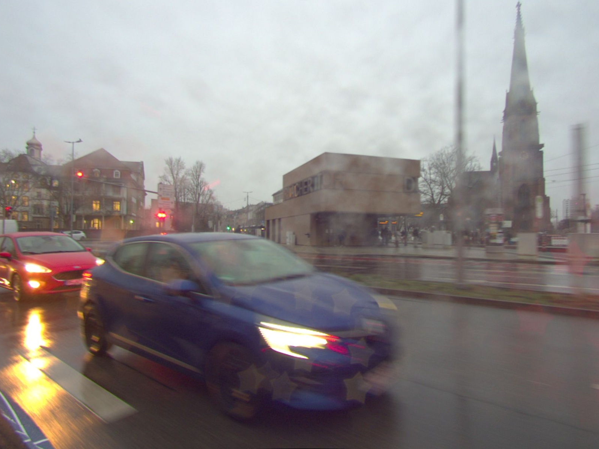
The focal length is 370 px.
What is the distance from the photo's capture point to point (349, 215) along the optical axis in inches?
1310

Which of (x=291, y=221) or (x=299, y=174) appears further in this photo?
(x=291, y=221)

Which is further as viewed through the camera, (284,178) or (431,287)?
(284,178)

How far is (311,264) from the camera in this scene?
4.21 metres

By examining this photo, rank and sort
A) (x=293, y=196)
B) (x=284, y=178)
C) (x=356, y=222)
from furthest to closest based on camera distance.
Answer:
(x=284, y=178), (x=293, y=196), (x=356, y=222)

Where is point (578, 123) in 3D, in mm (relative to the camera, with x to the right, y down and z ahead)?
(5358, -1889, 7069)

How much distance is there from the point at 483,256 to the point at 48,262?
2095 centimetres

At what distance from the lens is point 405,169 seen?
32.1 m

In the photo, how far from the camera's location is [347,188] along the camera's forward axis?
99.8 ft

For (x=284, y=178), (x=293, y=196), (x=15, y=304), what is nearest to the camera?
(x=15, y=304)

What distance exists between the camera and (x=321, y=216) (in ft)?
110

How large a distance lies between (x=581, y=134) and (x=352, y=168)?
2372 centimetres

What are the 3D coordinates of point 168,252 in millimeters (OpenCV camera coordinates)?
(-1371, 283, 3943)

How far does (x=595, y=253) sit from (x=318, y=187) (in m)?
19.2

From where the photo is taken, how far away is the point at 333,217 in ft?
111

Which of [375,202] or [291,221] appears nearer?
[375,202]

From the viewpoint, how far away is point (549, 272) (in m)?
12.5

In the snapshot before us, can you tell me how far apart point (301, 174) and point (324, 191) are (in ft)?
21.1

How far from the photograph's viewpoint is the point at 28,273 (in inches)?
305

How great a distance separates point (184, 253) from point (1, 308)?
6.29 meters

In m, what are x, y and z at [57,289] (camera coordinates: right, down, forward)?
(-5.06, 1.32, 7.92)

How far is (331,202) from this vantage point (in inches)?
1178

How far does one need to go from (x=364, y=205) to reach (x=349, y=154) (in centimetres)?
424
